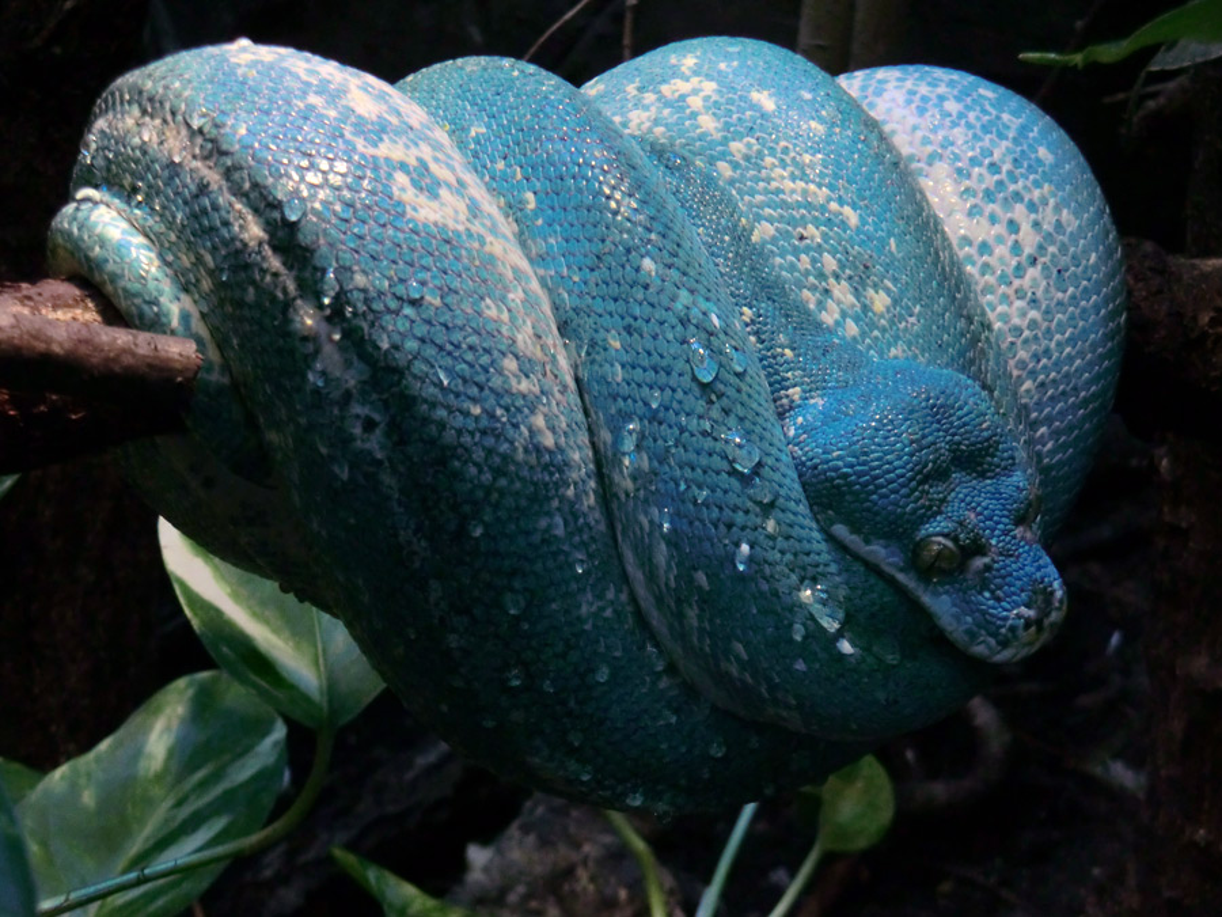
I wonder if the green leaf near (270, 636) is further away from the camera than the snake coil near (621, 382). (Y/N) Y
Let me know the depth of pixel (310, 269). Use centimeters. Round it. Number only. 29
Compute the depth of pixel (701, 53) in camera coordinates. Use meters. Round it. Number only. 0.36
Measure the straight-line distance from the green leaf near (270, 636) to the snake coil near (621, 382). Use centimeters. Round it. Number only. 17
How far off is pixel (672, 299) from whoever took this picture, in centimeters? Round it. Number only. 31
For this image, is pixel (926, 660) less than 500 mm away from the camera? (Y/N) Y
